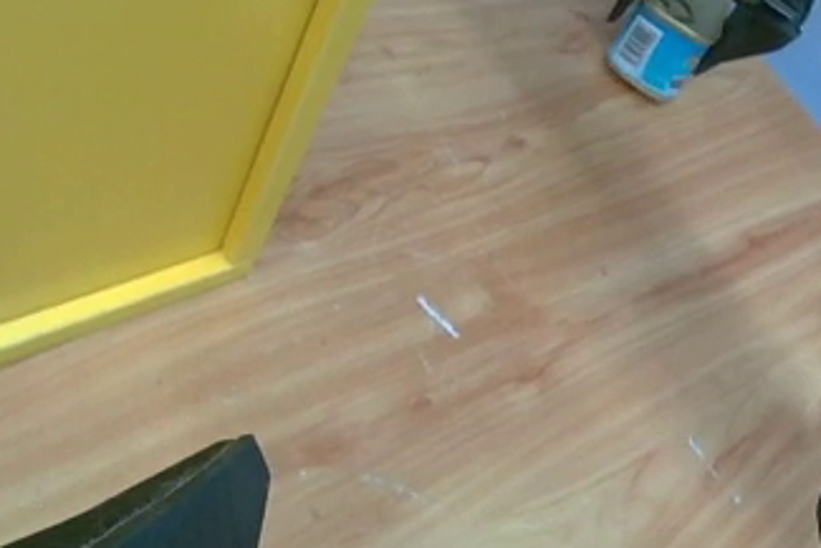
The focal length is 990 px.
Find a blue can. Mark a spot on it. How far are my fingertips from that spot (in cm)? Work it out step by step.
Where the fingertips would meet: pixel (538, 478), depth ≈ 14.9 cm
Blue can: pixel (655, 54), depth ≈ 59.3 cm
Ahead = object depth − fingertip depth = 59.3 − 14.9 = 44.4 cm
Right of the fingertips ≈ 6.8 cm
Down from the fingertips ≈ -19.9 cm
Total distance = √(ahead² + right² + down²) = √(44.4² + 6.8² + (-19.9)²) = 49.1 cm
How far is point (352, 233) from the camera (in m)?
0.456
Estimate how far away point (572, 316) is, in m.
0.496
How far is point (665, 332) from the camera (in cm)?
52.2
